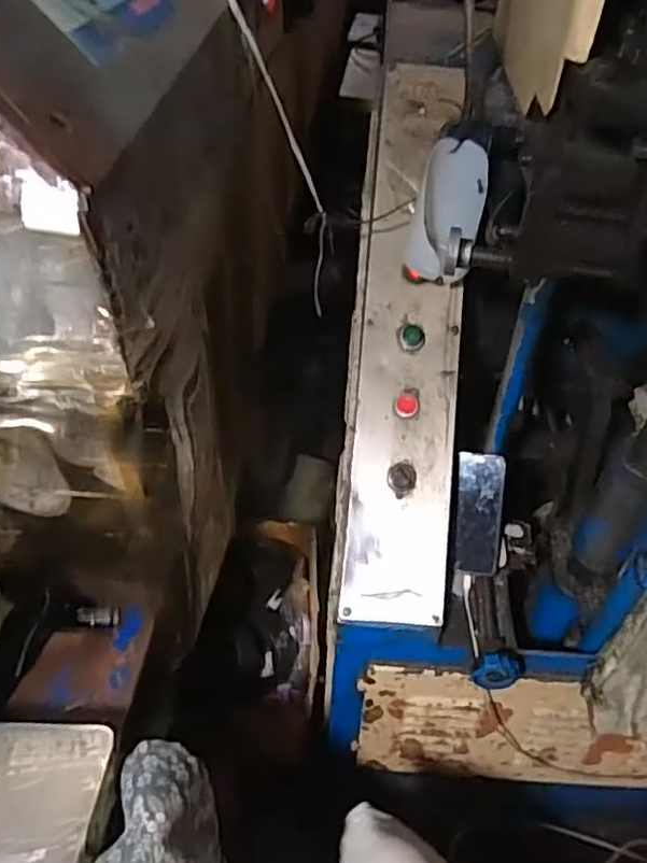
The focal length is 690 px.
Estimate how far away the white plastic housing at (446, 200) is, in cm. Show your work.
Endpoints: (468, 138), (430, 282)
True size ≈ 17.8 cm
Size in the image = sqrt((468 - 430)^2 + (282 - 138)^2) = 149 px
Distance from the camera = focal length * true size / size in the image = 690 * 17.8 / 149 = 82.4 cm
